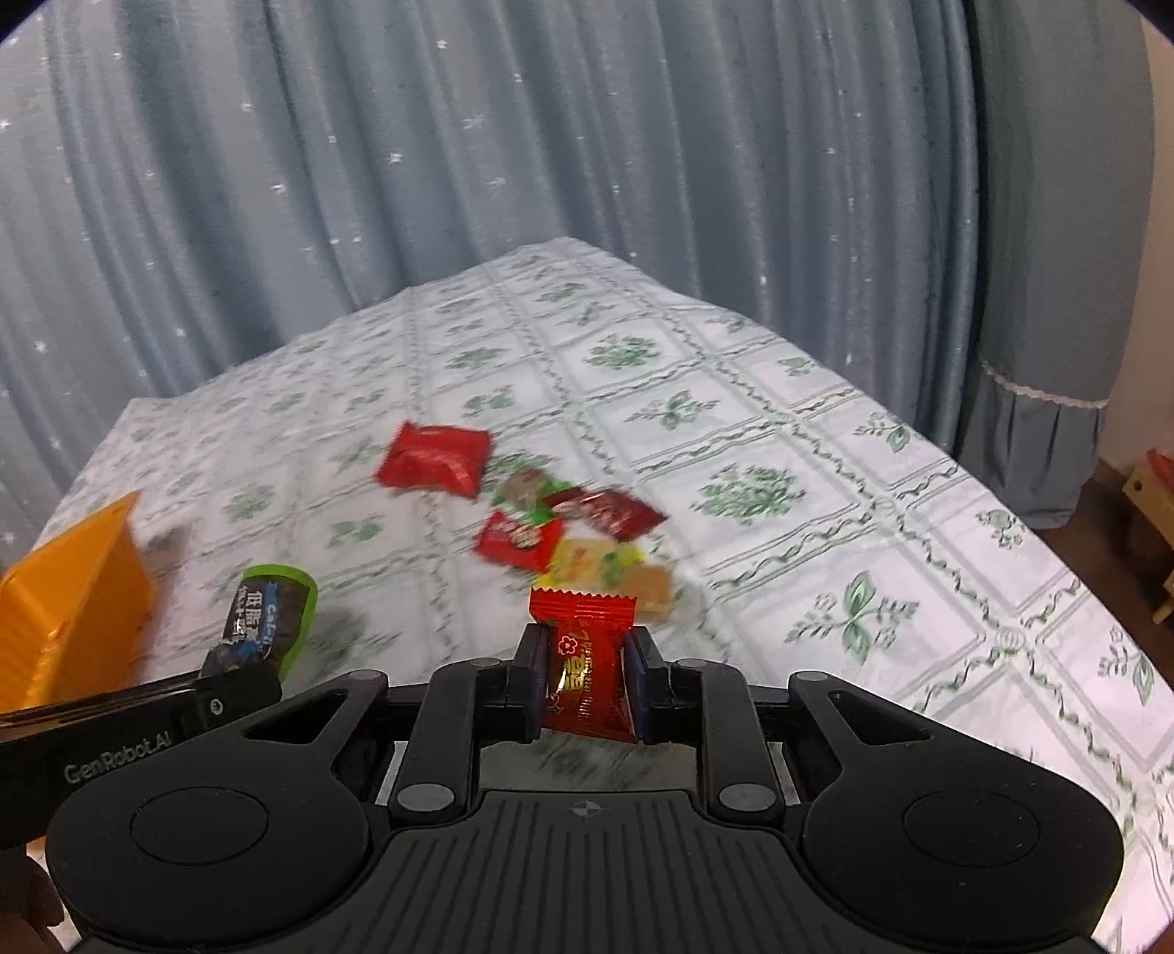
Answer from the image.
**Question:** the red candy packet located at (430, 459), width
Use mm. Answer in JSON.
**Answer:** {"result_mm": 38}

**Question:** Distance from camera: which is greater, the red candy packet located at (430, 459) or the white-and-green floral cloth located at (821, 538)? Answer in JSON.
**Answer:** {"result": "red candy packet"}

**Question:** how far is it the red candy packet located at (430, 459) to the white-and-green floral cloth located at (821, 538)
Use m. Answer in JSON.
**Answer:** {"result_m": 0.213}

